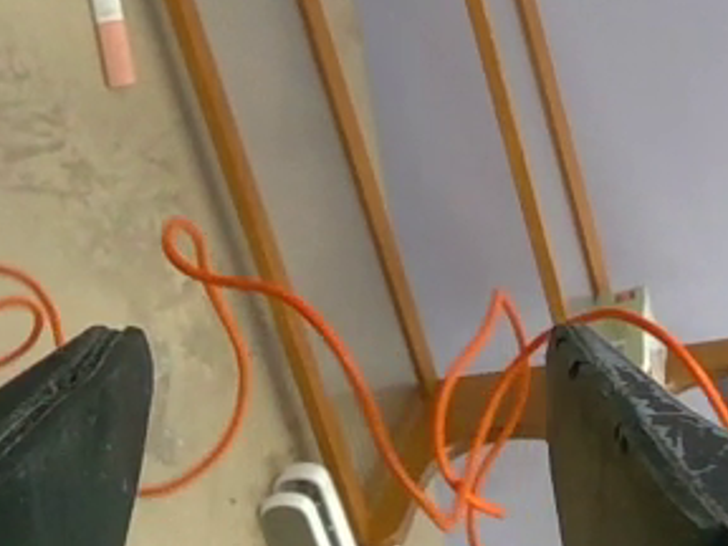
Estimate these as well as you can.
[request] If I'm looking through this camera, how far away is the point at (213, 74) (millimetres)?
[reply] Looks like 552 millimetres.
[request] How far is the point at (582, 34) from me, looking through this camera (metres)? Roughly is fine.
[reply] Maybe 0.81 metres.
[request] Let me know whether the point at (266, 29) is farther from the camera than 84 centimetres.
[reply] no
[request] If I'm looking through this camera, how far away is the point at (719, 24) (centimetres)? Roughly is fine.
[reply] 77 centimetres.
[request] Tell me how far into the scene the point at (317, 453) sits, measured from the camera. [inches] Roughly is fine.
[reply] Roughly 25 inches.
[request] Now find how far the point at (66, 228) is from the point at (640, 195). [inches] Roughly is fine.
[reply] Approximately 19 inches.
